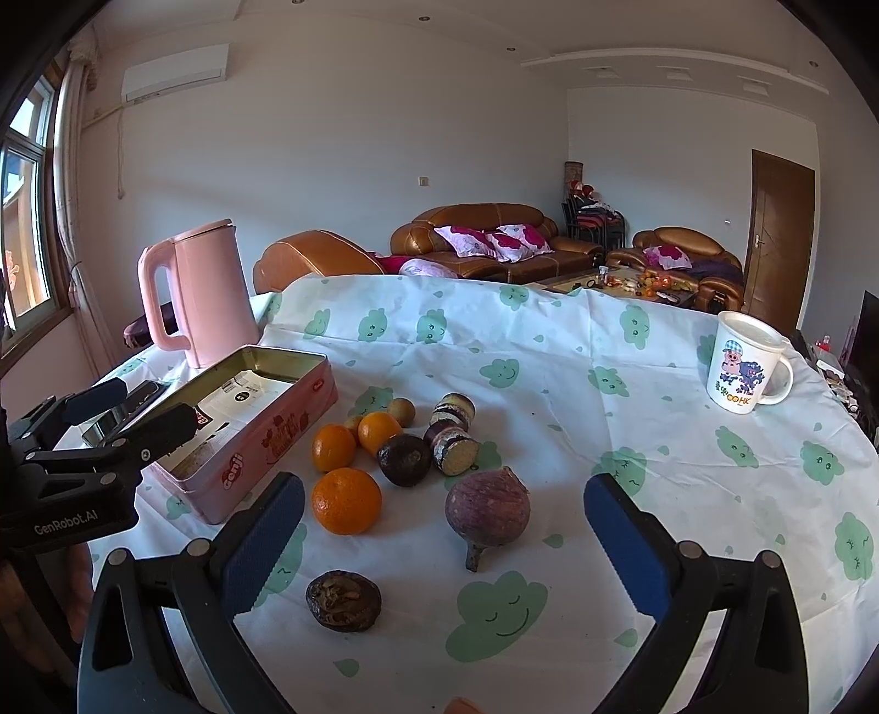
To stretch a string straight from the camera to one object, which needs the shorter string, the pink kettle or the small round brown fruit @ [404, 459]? The small round brown fruit.
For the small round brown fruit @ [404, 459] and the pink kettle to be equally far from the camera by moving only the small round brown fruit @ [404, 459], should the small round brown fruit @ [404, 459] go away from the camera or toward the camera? Away from the camera.
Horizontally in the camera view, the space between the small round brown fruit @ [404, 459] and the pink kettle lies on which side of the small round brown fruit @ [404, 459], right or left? Left.
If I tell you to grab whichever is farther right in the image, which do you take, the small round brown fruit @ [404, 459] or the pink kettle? The small round brown fruit.
